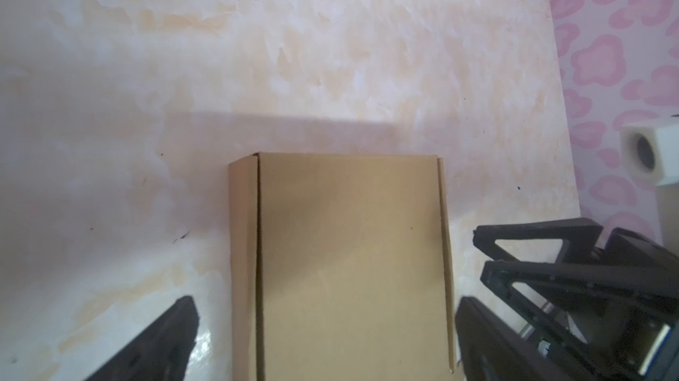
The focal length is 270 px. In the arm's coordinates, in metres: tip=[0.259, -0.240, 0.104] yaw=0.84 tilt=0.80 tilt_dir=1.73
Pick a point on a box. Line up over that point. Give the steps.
Box: pixel (342, 278)
Going straight down, the gripper lands at: (273, 280)
Gap right in the image ≈ 0.042 m
Gap up in the image ≈ -0.005 m
Image right, in the arm's axes = (cos(yaw), sin(yaw)) = (cos(0.84), sin(0.84)) = (0.667, 0.745)
Image up, in the arm's axes = (-sin(yaw), cos(yaw)) = (-0.745, 0.667)
Move = gap right × image right + gap up × image up = 0.042 × (0.667, 0.745) + (-0.005) × (-0.745, 0.667) = (0.032, 0.028) m
New position = tip + move = (0.259, -0.240) + (0.032, 0.028) = (0.291, -0.212) m
Distance to move = √(0.032² + 0.028²) = 0.043 m
Already lined up (within 0.02 m)? 0.043 ≥ 0.02, so no
